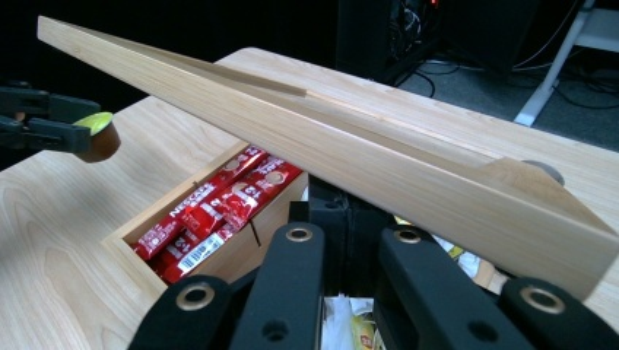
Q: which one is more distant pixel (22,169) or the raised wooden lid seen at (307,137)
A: Pixel (22,169).
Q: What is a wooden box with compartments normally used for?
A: It is used to store small items and keep them sorted.
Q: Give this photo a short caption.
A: Robot gripper at an open wooden box
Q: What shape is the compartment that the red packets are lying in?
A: Rectangular
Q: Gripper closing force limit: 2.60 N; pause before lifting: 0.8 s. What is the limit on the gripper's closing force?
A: 2.60 N
